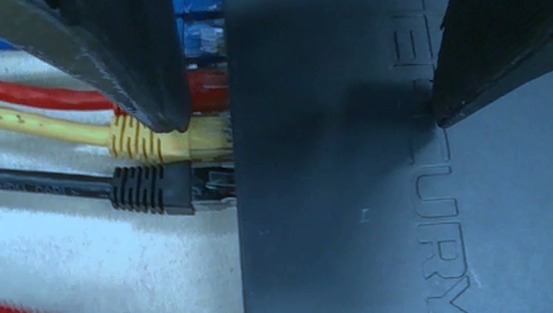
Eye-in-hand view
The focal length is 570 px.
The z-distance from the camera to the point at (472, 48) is 11.6 cm.
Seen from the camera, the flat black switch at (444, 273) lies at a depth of 14.0 cm.
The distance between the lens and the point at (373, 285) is 13.8 cm.
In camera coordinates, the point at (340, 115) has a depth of 15.3 cm.
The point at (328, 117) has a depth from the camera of 15.2 cm.
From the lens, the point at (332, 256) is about 14.0 cm away.
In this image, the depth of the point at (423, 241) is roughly 14.2 cm.
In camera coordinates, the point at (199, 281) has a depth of 16.1 cm.
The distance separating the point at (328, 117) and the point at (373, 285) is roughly 4.5 cm.
